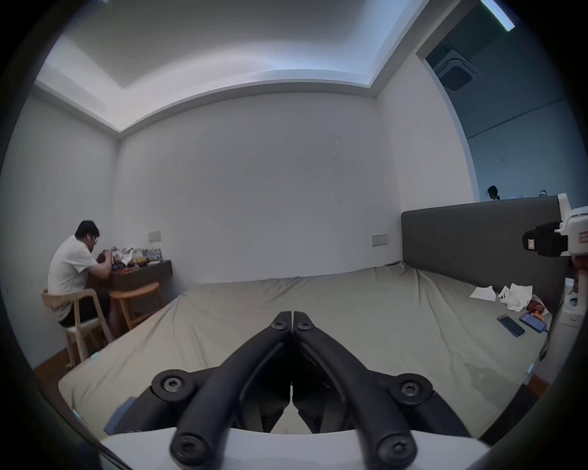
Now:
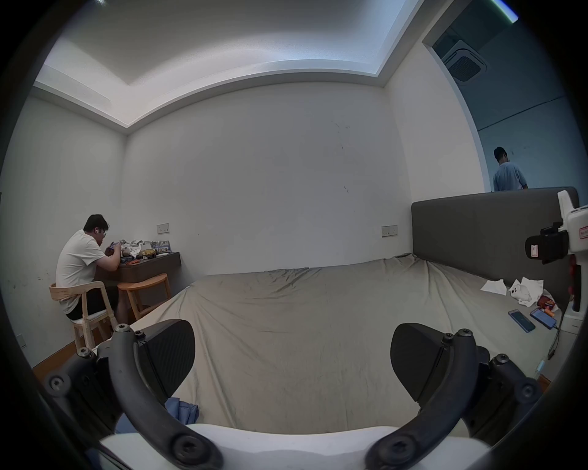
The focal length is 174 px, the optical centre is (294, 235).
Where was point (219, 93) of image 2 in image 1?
[213, 101]
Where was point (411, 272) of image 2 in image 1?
[401, 280]
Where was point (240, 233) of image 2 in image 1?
[232, 242]
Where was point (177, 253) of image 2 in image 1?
[169, 262]
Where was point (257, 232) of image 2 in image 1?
[249, 241]
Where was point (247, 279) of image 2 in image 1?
[240, 288]
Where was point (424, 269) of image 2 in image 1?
[413, 277]
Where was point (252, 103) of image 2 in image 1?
[246, 112]
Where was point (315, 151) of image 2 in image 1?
[307, 162]
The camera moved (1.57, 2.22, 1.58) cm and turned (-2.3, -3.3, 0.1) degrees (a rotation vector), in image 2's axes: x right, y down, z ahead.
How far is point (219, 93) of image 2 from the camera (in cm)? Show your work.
In image 1: (213, 101)
Lens distortion: too large to triangulate
Depth ≈ 133.6 cm
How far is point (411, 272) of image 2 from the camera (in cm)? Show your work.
In image 1: (401, 280)
Lens distortion: too large to triangulate
Depth ≈ 102.7 cm
